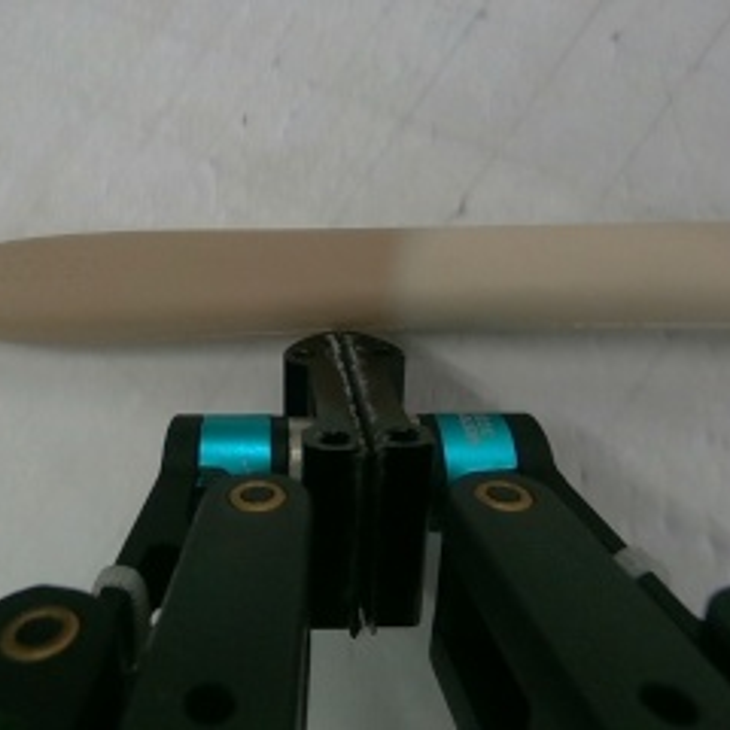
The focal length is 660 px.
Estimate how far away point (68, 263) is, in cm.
13.7
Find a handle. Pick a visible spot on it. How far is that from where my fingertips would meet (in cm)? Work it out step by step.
Where the fingertips would meet: pixel (323, 402), depth: about 11.2 cm
Handle: pixel (418, 281), depth: about 8.8 cm
Forward = object depth - fingertip depth = 8.8 - 11.2 = -2.4 cm
Right of the fingertips: about 1.1 cm
Down from the fingertips: about -1.7 cm
Distance = sqrt(forward^2 + right^2 + down^2) = sqrt((-2.4)^2 + 1.1^2 + (-1.7)^2) = 3.1 cm
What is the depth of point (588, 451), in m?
0.09
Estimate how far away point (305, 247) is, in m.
0.10
